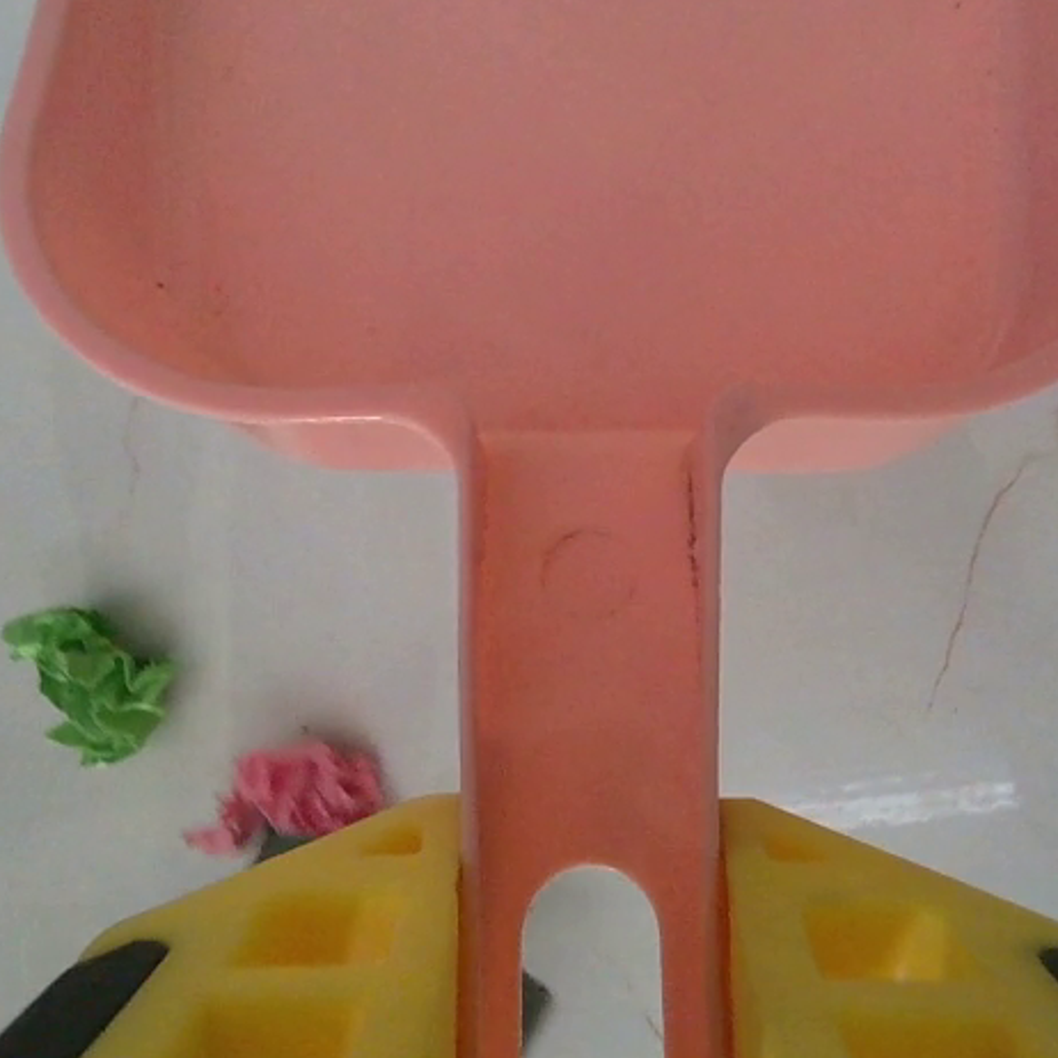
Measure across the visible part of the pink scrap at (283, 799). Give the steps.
Real size ≈ 3.0 cm
Endpoints: (271, 750), (292, 834)
Size in pixels = √((292 − 271)² + (834 − 750)²) = 87 px
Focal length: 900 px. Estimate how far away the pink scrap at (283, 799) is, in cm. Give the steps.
Distance = focal length × real size ÷ size in pixels = 900 × 3.0 ÷ 87 = 31.0 cm
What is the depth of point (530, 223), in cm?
12.6
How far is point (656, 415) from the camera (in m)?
0.125
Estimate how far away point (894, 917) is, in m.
0.072
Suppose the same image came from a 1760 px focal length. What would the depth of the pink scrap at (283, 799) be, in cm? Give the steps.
Distance = focal length × real size ÷ size in pixels = 1760 × 3.0 ÷ 87 = 60.7 cm
